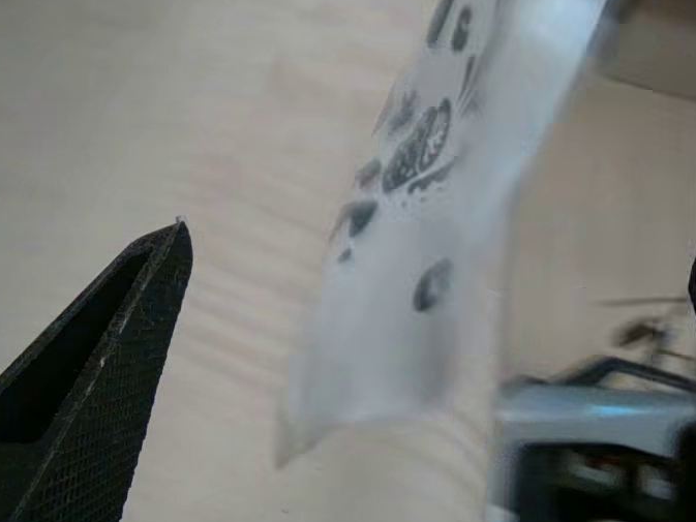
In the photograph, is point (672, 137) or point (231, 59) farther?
point (672, 137)

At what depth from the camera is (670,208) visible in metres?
1.330

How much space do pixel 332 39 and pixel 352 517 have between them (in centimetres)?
24.1

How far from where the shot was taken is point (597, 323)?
45.26 inches

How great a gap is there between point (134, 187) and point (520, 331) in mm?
938

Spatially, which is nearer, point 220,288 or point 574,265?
point 220,288

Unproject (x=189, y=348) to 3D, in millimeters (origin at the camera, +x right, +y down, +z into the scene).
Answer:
(-57, 32, 247)

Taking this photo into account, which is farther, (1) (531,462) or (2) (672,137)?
(2) (672,137)

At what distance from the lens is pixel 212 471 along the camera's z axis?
0.221 metres

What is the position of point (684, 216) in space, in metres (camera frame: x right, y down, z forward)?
(0.678, -0.090, 1.320)

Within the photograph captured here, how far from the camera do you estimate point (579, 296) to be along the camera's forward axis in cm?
117.5

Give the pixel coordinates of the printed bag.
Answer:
[440, 159]

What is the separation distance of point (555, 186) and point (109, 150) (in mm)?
1146

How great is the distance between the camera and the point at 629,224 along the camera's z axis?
128.7 centimetres

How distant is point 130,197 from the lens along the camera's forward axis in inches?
11.20

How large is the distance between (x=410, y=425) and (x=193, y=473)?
0.076 meters

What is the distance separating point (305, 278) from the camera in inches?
10.62

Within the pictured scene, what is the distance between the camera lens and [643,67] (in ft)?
4.852
